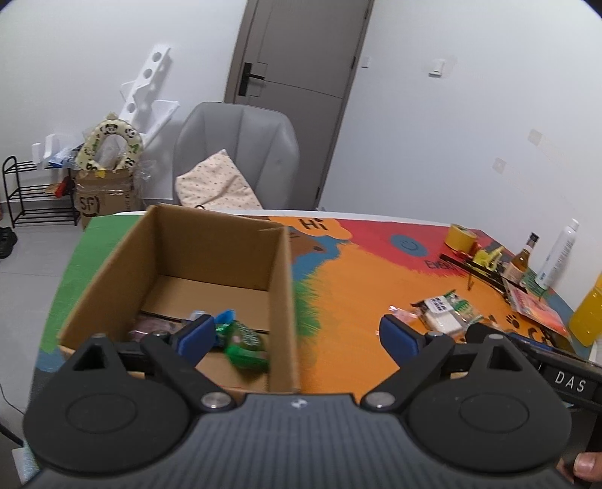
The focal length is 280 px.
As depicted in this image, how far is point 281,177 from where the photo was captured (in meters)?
1.028

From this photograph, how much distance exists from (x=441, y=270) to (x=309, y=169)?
5.694 ft

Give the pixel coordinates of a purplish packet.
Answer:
[147, 331]

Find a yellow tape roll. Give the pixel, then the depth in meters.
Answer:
(461, 237), 0.628 meters

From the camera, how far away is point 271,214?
56.9 centimetres

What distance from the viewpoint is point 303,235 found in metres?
0.526

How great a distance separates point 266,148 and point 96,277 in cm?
95.8

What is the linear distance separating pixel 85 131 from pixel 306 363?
175.2cm

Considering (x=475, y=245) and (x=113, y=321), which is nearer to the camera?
(x=113, y=321)

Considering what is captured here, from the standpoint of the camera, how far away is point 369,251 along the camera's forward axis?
1.739 feet

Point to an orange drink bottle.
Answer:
(589, 316)

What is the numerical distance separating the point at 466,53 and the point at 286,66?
1174mm

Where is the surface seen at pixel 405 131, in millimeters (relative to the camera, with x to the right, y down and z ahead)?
(583, -658, 1349)

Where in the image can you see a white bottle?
(557, 256)

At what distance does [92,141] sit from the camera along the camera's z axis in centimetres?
116.0

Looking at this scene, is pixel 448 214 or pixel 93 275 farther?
pixel 448 214

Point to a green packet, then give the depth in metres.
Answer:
[245,344], 0.226 metres

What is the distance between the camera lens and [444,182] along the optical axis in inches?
44.89

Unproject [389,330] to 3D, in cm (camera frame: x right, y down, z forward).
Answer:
(4.5, 3.8, 12.8)

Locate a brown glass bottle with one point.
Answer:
(523, 260)

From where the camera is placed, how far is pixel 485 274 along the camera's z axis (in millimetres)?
571

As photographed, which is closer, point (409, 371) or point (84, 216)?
point (409, 371)

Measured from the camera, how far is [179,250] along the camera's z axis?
31.5 cm
